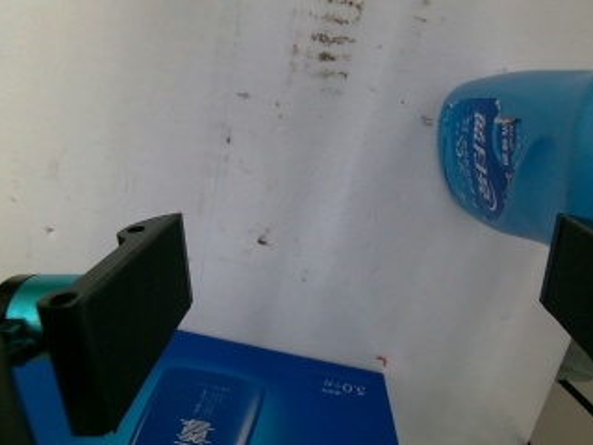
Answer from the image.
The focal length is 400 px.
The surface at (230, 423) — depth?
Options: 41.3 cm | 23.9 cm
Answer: 23.9 cm
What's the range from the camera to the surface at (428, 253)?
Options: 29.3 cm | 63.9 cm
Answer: 29.3 cm
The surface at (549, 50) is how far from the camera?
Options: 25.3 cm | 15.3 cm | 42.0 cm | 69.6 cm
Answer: 25.3 cm
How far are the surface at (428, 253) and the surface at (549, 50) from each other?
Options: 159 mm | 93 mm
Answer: 159 mm
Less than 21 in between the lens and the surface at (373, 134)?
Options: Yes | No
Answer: Yes
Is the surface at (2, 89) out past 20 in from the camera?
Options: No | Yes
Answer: No
